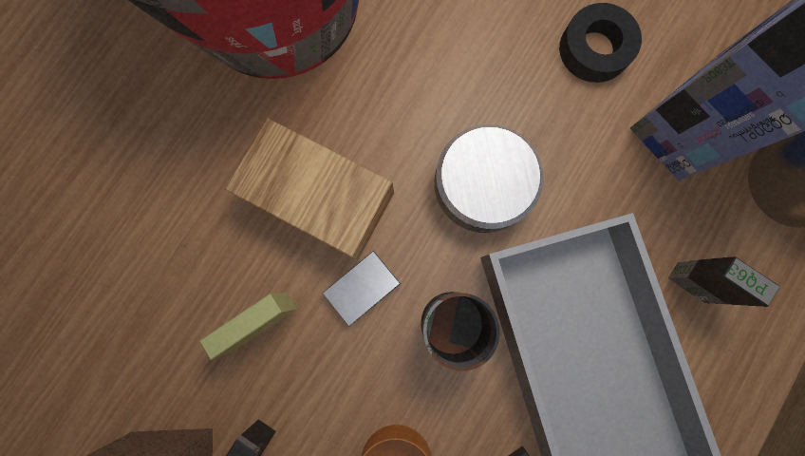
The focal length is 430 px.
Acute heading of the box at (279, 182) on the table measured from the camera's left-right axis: 28°
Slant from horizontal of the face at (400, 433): 90°
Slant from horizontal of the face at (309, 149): 0°
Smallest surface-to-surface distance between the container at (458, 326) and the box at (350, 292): 0.028 m
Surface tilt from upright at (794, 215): 2°
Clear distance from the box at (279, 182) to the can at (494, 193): 0.035 m
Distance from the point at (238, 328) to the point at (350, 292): 0.088 m
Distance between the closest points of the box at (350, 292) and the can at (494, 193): 0.066 m
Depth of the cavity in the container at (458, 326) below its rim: 0.059 m
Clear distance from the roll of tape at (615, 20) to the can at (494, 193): 0.087 m
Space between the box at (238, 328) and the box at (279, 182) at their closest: 0.052 m
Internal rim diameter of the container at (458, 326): 0.048 m
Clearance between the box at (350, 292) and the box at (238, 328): 0.026 m
